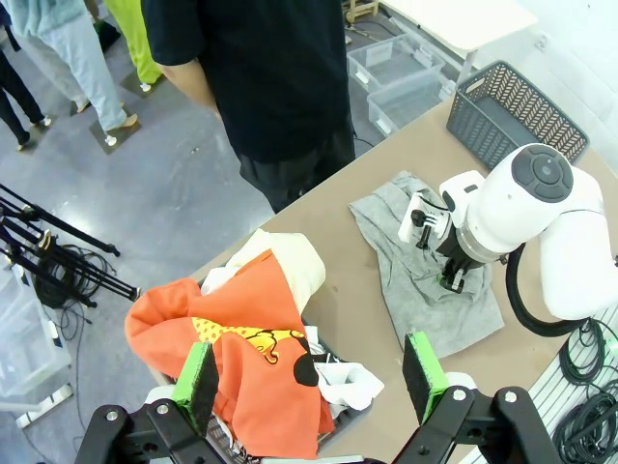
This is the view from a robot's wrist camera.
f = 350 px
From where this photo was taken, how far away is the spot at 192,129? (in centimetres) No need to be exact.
about 189 centimetres
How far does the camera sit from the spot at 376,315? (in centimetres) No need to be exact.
about 61 centimetres
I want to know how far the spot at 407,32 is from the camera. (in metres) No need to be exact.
about 2.18 metres
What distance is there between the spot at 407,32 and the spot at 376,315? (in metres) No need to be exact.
about 2.34 metres
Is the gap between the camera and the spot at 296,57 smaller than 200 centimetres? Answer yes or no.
yes
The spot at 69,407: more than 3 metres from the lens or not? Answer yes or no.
no
